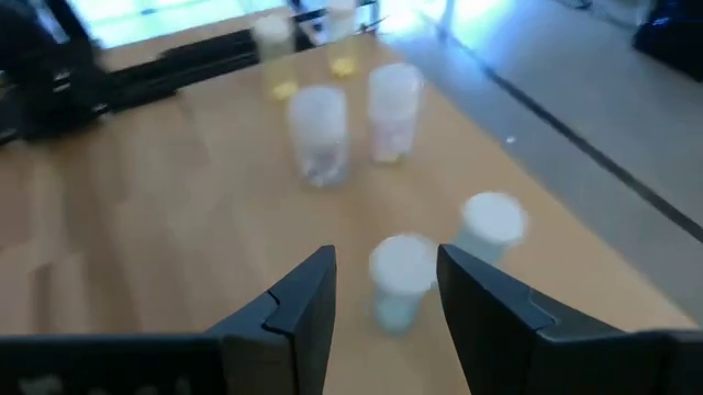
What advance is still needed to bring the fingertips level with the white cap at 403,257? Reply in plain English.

In the gripper's forward direction, the gap from the tips to the white cap at 403,257 measures 30mm.

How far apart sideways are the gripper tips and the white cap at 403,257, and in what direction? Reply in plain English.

The TCP must translate sideways to align with the white cap at 403,257, by 8mm right.

